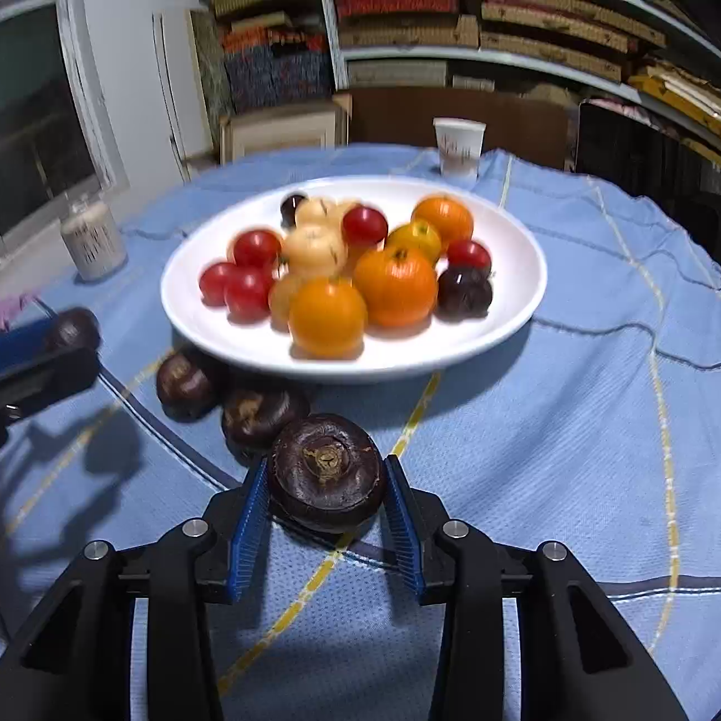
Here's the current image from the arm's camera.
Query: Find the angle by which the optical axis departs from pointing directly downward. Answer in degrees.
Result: 44
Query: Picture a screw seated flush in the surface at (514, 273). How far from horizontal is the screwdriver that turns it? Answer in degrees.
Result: 48
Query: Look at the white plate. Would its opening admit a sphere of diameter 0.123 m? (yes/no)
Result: Yes
